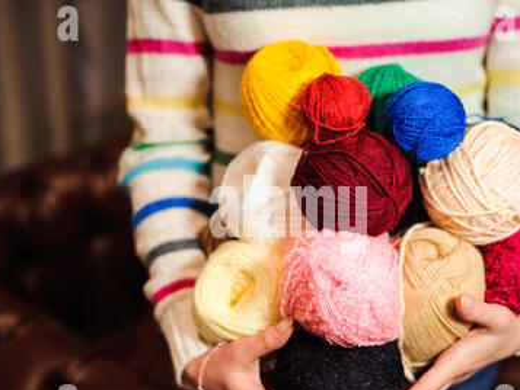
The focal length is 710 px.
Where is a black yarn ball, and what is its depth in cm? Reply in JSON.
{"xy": [338, 381], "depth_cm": 51.6}
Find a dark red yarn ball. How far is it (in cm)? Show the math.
Position in the image: (351, 173)
Edge pixels: (292, 182), (411, 186)
Span in pixels = sqrt((411 - 292)^2 + (186 - 182)^2) = 119 px
Physical span: about 8.3 cm
Depth = focal length * physical span / span in pixels = 710 * 8.3 / 119 = 49.5 cm
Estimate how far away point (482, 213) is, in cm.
51.4
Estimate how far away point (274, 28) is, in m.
0.550
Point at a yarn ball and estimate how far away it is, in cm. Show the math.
Position in the image: (434, 291)
Edge pixels: (412, 380), (444, 232)
Span in pixels = sqrt((444 - 412)^2 + (380 - 232)^2) = 151 px
Physical span: about 11.3 cm
Depth = focal length * physical span / span in pixels = 710 * 11.3 / 151 = 53.1 cm
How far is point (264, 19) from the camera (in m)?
0.547
